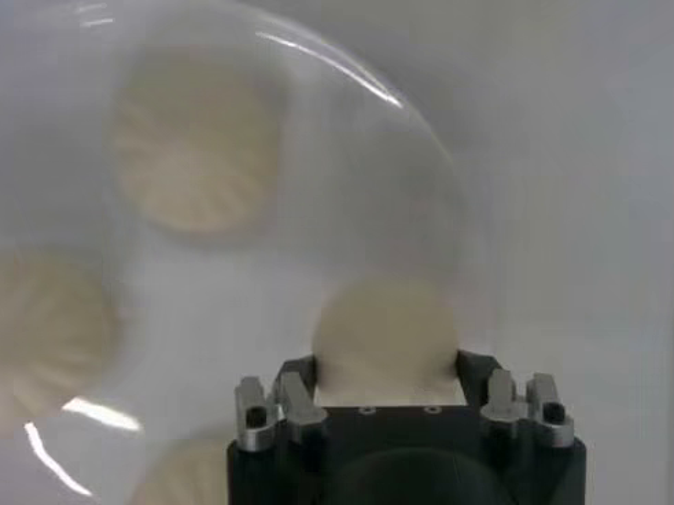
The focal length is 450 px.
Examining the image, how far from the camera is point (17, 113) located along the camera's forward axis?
8.35 inches

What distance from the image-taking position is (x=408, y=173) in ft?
0.814

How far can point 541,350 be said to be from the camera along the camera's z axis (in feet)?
0.943

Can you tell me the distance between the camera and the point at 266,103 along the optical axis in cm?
23.7

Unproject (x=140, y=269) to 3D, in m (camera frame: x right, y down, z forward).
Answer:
(-0.097, 0.009, 0.232)

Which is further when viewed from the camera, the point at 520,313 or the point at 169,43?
the point at 520,313

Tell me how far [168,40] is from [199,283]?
0.118m

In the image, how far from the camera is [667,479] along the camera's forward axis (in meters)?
0.315

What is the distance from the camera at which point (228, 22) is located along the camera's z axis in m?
0.222

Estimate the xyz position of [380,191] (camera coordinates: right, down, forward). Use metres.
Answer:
(0.025, -0.034, 0.252)

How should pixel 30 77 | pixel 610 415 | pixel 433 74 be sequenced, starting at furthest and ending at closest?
pixel 610 415 > pixel 433 74 > pixel 30 77

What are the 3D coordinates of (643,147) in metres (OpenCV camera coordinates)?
(0.215, -0.074, 0.302)

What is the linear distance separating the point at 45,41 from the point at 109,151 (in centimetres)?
5.1

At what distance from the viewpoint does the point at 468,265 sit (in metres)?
0.260

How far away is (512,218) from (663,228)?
0.413ft

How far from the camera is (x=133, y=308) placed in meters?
0.232

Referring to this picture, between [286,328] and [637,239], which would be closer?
[286,328]

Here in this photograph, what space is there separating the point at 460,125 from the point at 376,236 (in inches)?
3.49

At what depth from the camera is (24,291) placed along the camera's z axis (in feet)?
0.724

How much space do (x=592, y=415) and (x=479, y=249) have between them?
0.152 meters

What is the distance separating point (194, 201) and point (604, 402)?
0.982 ft

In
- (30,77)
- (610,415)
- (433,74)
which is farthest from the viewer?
(610,415)

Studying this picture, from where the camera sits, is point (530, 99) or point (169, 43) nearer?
point (169, 43)
